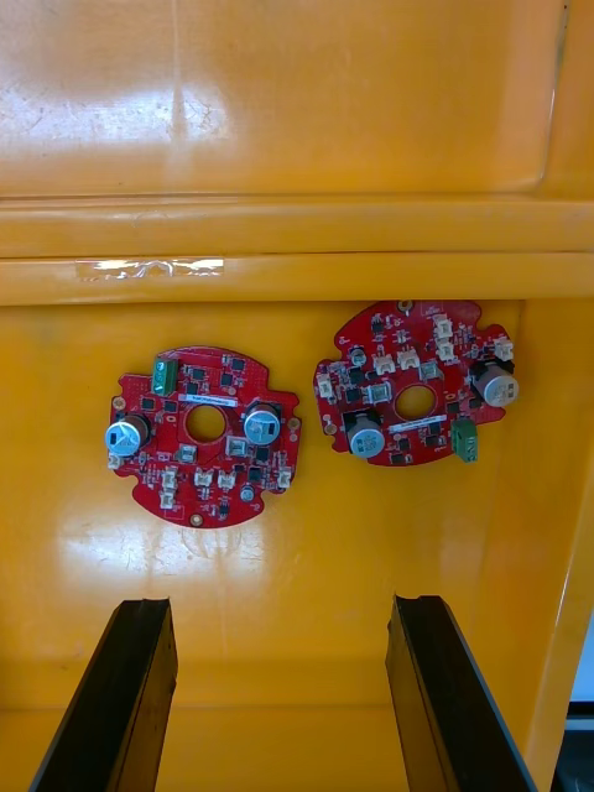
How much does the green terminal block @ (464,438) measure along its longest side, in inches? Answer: 0.8 in
